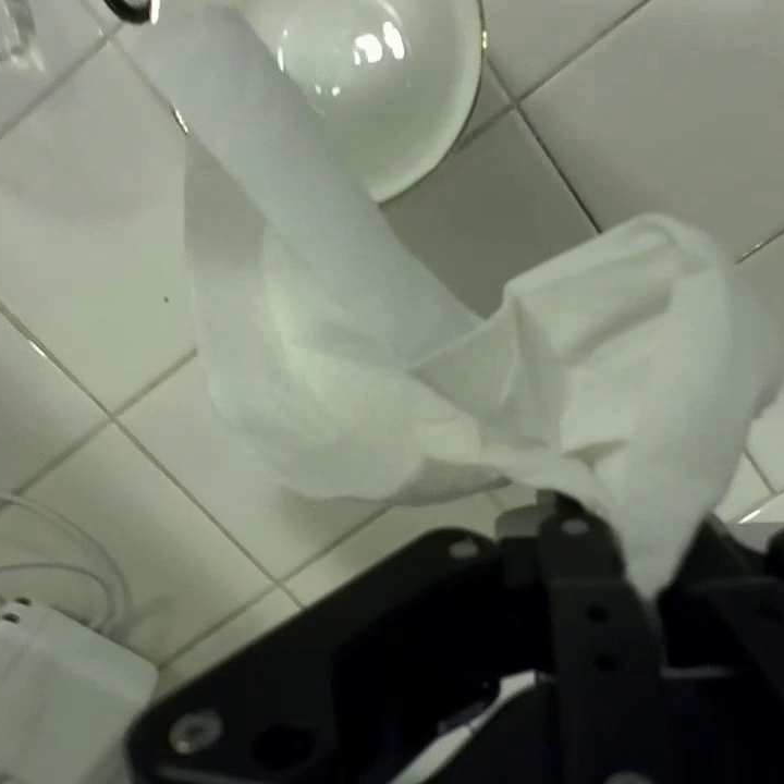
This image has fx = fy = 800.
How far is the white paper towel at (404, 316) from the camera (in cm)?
15.3
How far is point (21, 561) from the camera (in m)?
0.390
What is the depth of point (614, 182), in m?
0.334
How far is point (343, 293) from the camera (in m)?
0.158
